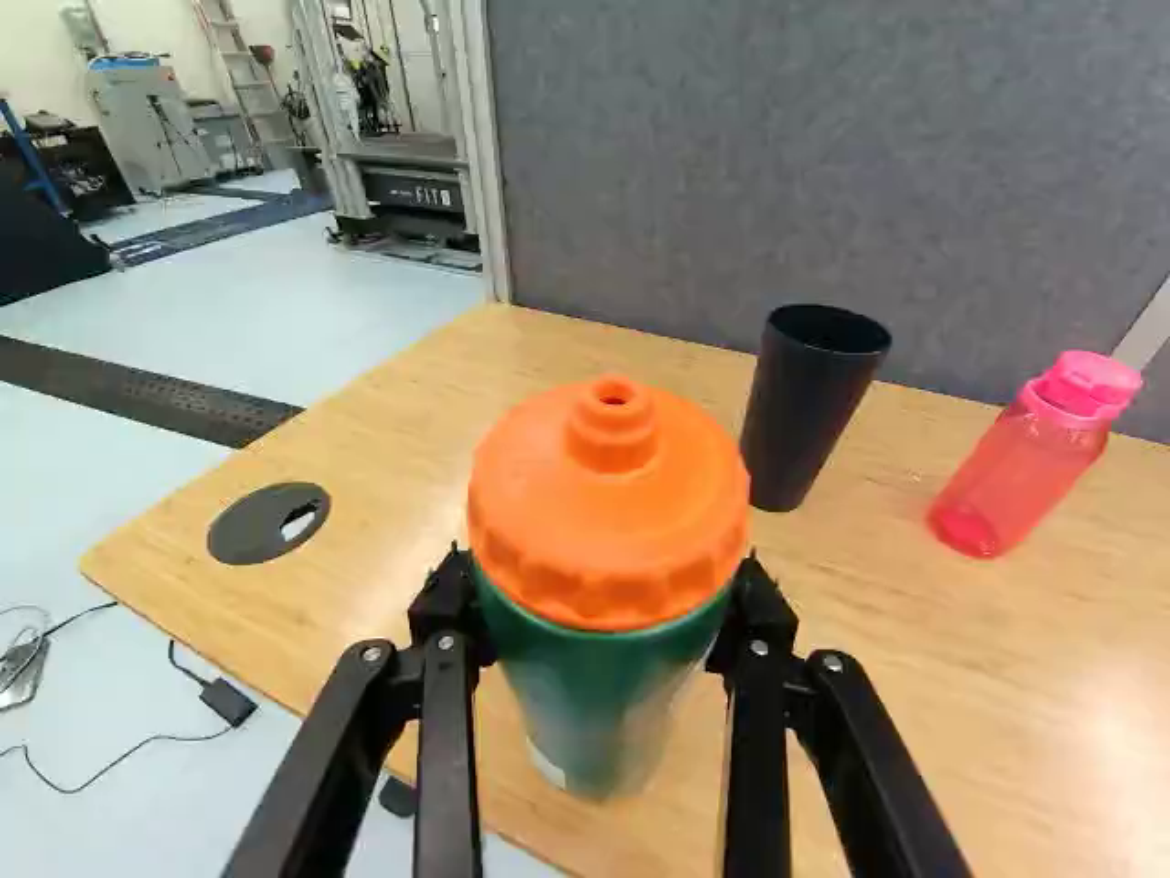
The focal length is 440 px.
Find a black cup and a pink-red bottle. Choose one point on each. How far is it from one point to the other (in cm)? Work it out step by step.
Black cup: pixel (807, 410), depth ~ 32.9 cm
Pink-red bottle: pixel (1035, 460), depth ~ 30.7 cm
Gap in the image plane ~ 16.1 cm
Depth gap = 32.9 - 30.7 = 2.2 cm
Distance = sqrt(gap in the image plane**2 + depth gap**2) = sqrt(16.1**2 + 2.2**2) = 16.2 cm
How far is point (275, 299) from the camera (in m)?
2.487
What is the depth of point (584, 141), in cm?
59.1
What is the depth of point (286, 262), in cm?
294.5
